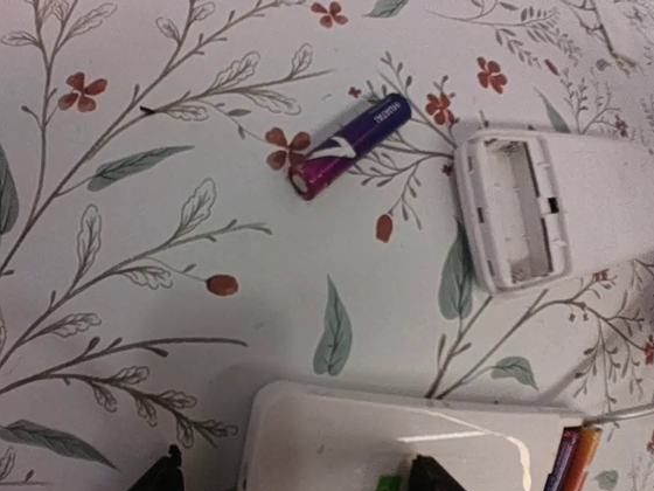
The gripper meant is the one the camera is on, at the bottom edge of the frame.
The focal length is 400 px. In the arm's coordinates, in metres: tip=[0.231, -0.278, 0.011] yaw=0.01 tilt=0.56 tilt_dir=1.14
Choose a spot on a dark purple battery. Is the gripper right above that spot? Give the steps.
Dark purple battery: pixel (371, 128)
Where the gripper would land: (295, 477)
Gap right in the image ≈ 0.023 m
Gap up in the image ≈ 0.094 m
Image right, in the arm's axes = (cos(yaw), sin(yaw)) = (cos(0.01), sin(0.01)) = (1.000, 0.010)
Image up, in the arm's axes = (-sin(yaw), cos(yaw)) = (-0.010, 1.000)
Move = gap right × image right + gap up × image up = 0.023 × (1.000, 0.010) + 0.094 × (-0.010, 1.000) = (0.022, 0.094) m
Goal = tip + move = (0.231, -0.278) + (0.022, 0.094) = (0.253, -0.184) m
Length of the move = √(0.022² + 0.094²) = 0.097 m
Lined up (within 0.02 m)? 0.097 ≥ 0.02, so no
